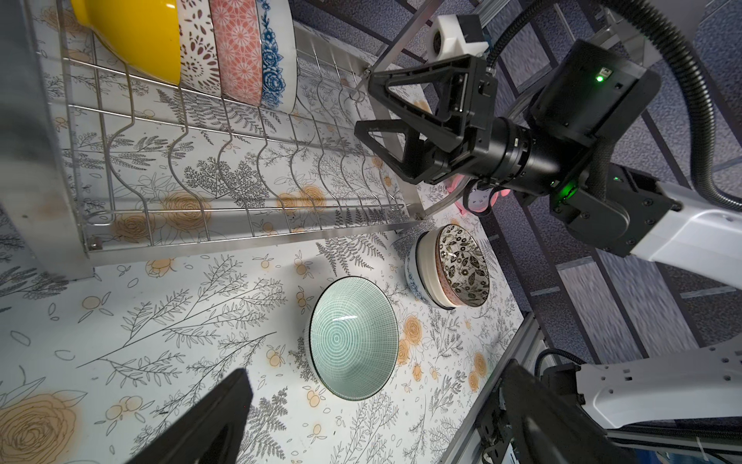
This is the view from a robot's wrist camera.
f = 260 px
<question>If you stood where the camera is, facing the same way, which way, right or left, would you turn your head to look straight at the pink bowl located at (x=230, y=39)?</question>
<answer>Left</answer>
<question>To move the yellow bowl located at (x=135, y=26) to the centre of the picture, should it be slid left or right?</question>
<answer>Right</answer>
